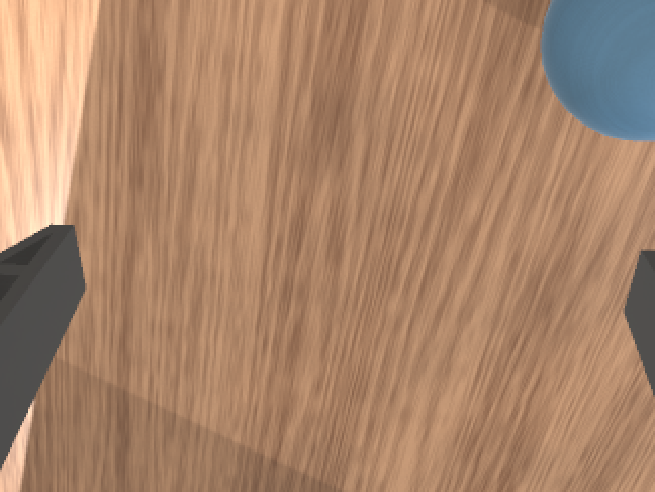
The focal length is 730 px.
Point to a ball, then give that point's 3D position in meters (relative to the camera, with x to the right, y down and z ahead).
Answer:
[647, 39], at (0.080, -0.052, 0.174)

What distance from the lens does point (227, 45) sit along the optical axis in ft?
0.780

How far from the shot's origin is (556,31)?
193 millimetres

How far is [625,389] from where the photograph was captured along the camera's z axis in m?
0.320

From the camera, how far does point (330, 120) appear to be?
252mm

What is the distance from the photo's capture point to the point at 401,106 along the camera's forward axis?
0.247m

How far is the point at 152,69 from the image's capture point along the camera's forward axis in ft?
0.802
